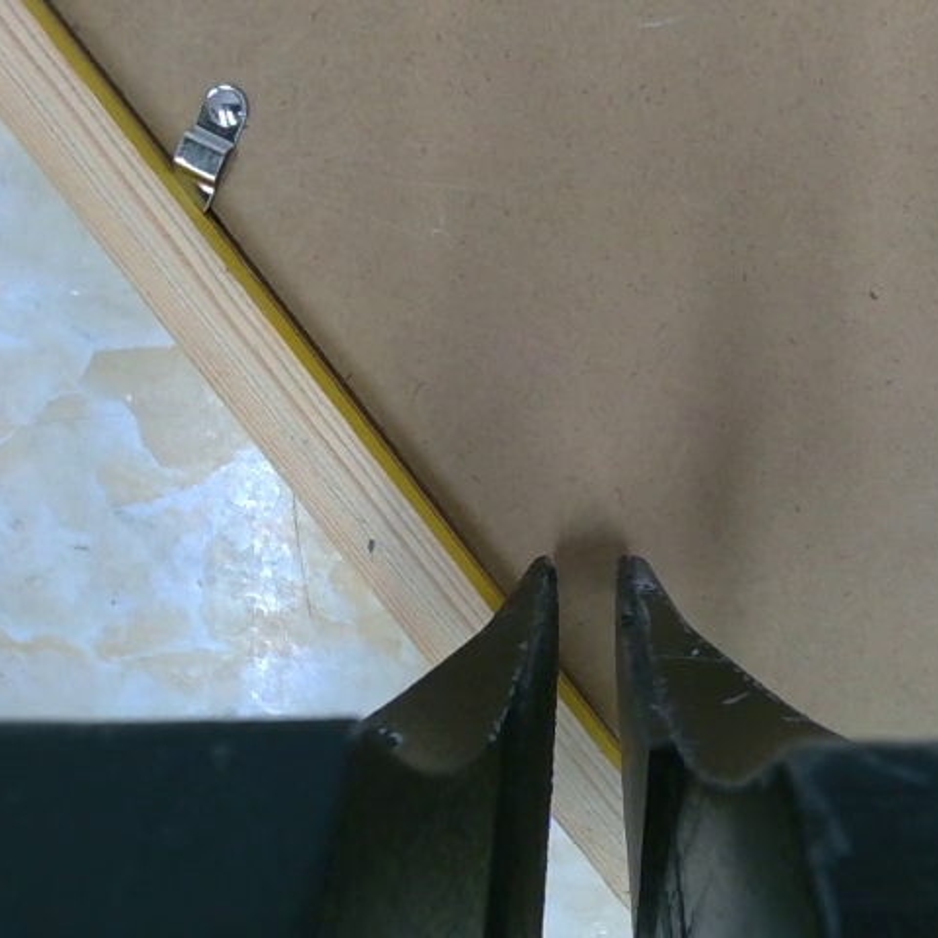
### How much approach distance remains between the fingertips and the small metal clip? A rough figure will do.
About 2 in

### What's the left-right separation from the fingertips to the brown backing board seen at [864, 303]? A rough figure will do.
Right 2 in

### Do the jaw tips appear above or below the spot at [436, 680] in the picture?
Above

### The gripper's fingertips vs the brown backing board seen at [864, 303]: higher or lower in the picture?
Lower

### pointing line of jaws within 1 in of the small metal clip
No

